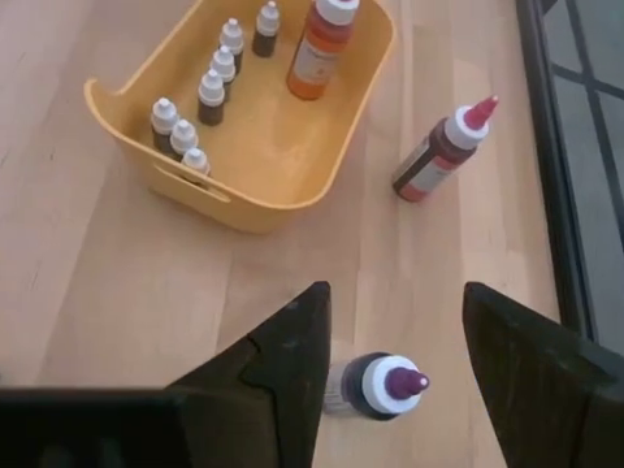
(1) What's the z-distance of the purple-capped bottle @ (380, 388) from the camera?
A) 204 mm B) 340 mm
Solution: A) 204 mm
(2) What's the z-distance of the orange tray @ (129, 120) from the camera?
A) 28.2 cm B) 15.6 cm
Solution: A) 28.2 cm
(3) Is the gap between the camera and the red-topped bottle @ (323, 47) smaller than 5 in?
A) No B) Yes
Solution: A) No
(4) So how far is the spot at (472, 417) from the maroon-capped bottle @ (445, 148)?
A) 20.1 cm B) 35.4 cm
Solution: A) 20.1 cm
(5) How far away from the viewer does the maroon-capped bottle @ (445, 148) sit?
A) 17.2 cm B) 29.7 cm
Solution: B) 29.7 cm
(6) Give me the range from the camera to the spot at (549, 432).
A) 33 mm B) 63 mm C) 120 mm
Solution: B) 63 mm
